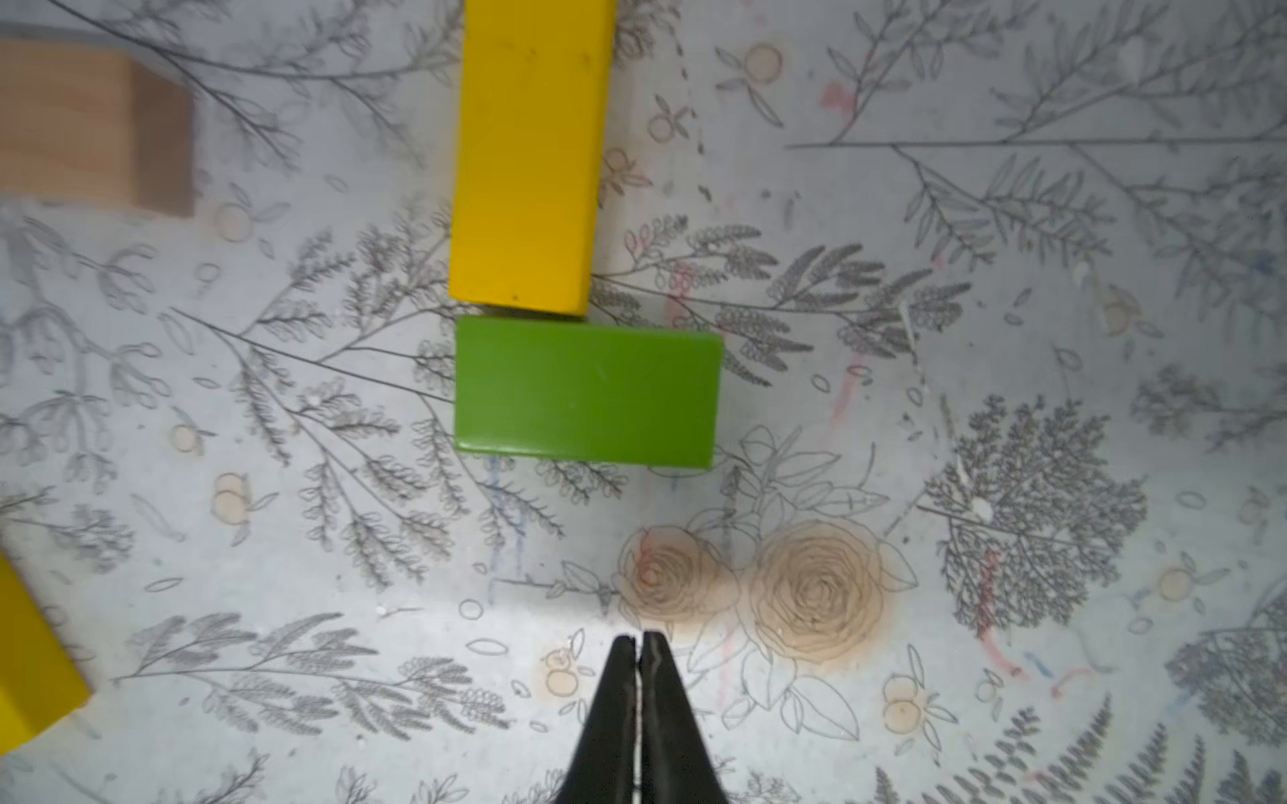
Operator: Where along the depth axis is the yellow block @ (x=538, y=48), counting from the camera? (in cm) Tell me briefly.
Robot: Around 9.3 centimetres.
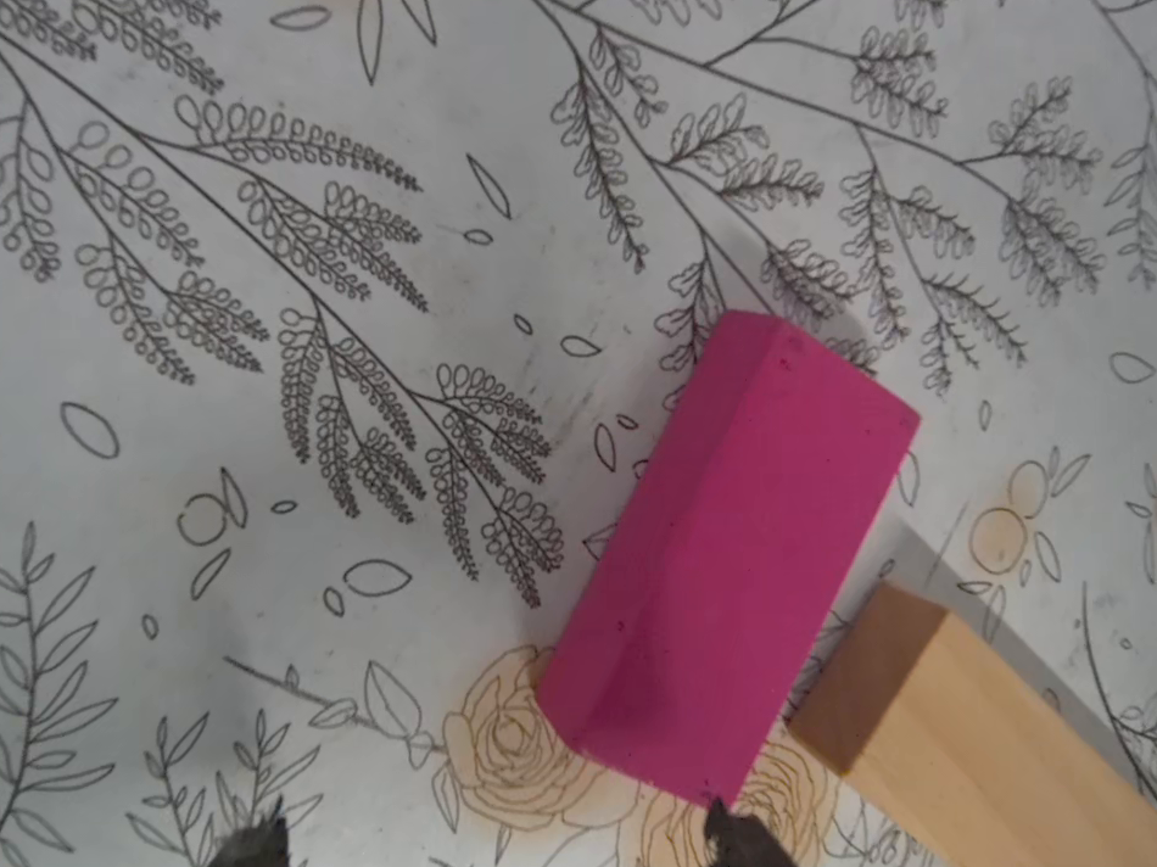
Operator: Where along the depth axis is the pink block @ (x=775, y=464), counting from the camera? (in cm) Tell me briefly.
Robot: Around 11.0 centimetres.
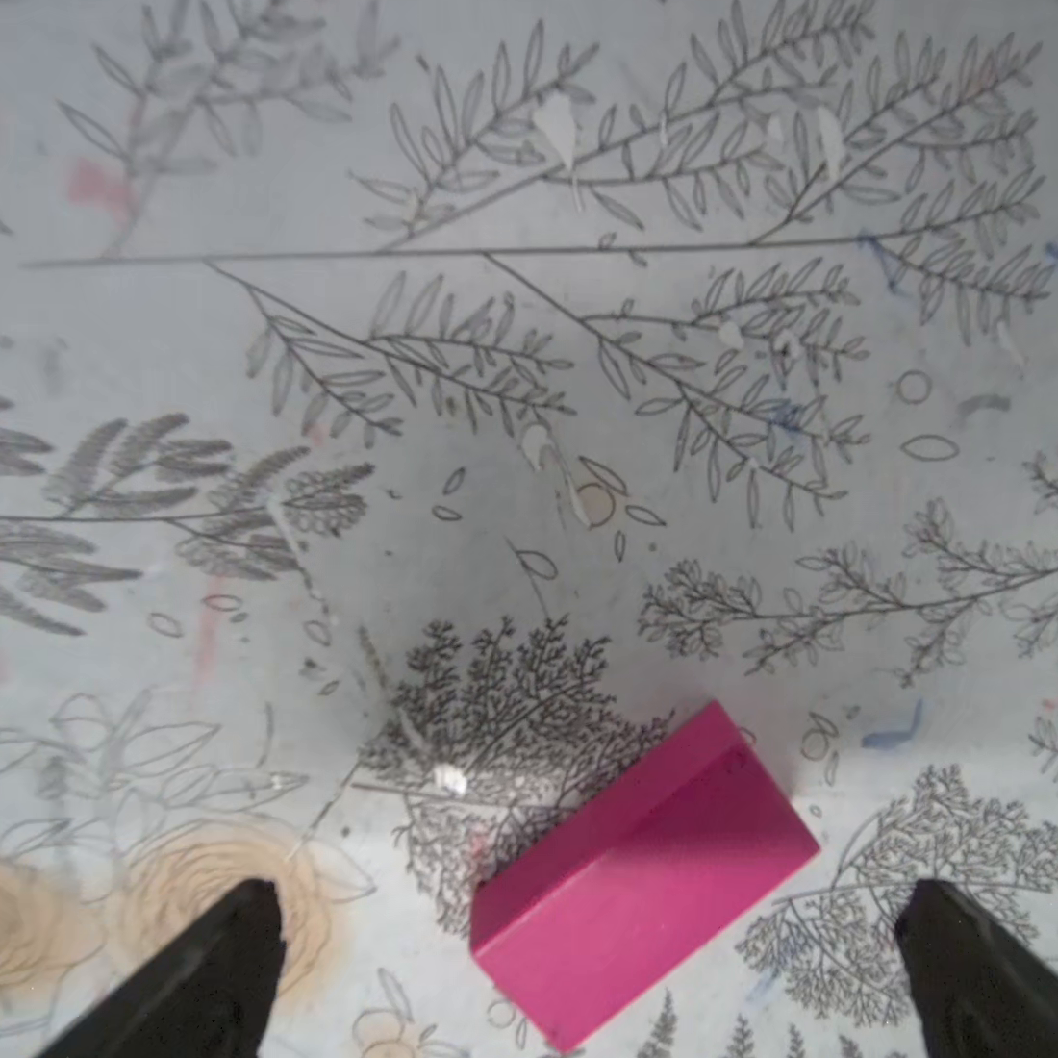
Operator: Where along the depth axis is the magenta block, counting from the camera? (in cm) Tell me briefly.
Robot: Around 11.5 centimetres.
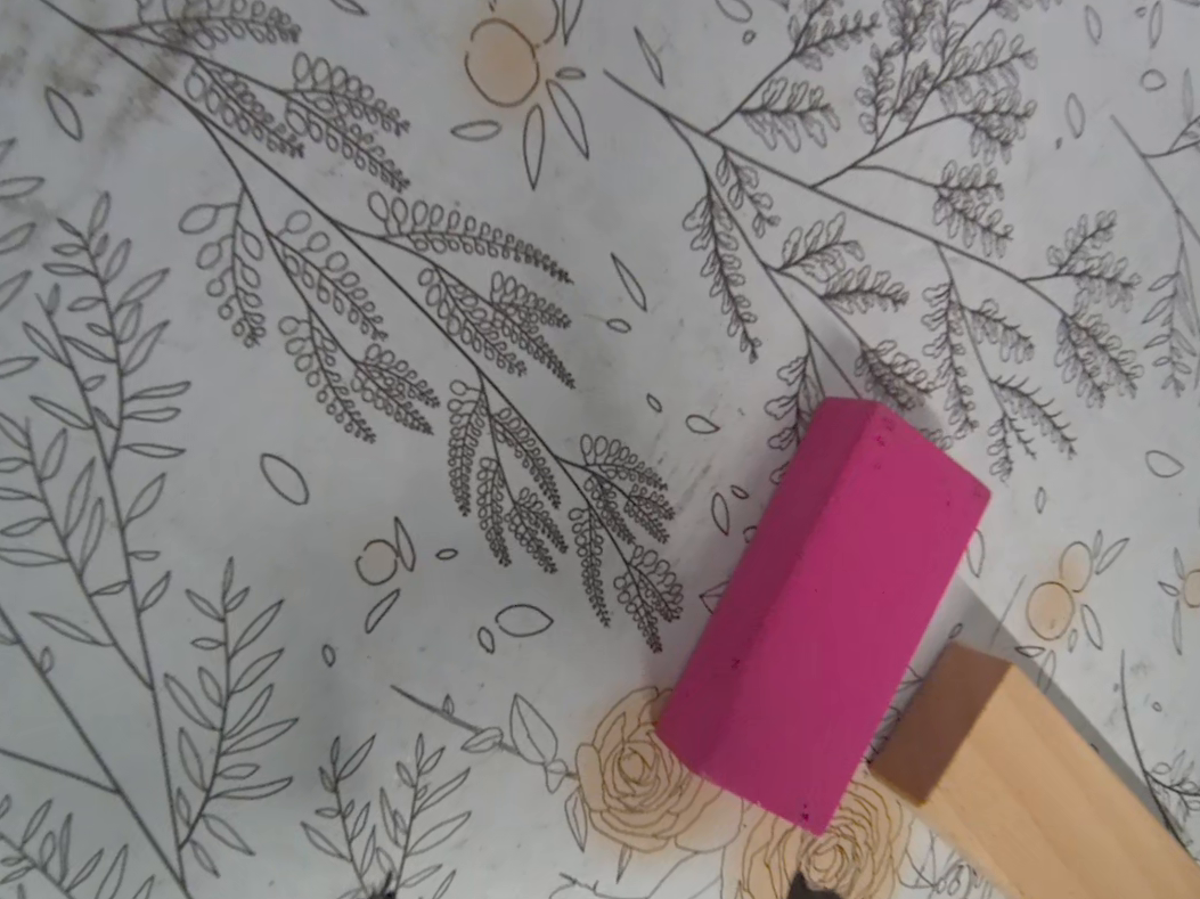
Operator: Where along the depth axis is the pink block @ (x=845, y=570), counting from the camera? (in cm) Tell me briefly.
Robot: Around 12.0 centimetres.
